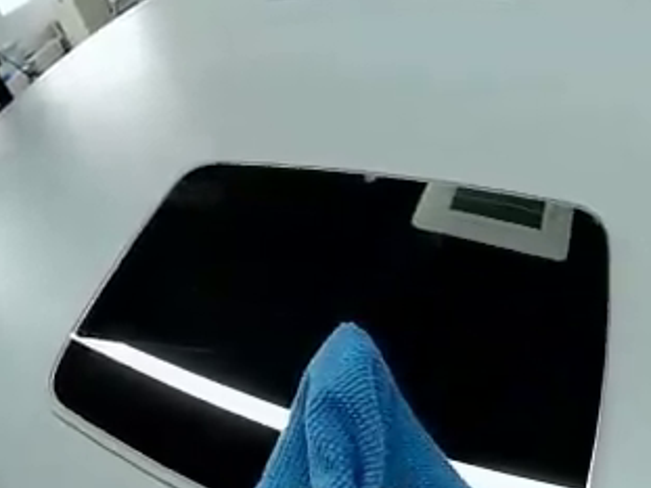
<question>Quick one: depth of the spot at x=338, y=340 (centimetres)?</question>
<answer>11.8 cm</answer>
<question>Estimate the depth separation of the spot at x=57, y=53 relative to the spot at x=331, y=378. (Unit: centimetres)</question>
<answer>342.8 cm</answer>
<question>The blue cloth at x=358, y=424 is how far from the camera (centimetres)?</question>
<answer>9.9 cm</answer>
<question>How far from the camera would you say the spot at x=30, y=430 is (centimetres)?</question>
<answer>16.3 cm</answer>
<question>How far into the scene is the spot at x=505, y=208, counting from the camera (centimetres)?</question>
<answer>18.4 cm</answer>
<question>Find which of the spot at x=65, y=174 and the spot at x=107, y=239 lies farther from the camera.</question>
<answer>The spot at x=65, y=174</answer>
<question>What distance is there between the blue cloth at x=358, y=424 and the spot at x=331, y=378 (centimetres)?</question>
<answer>1.4 cm</answer>
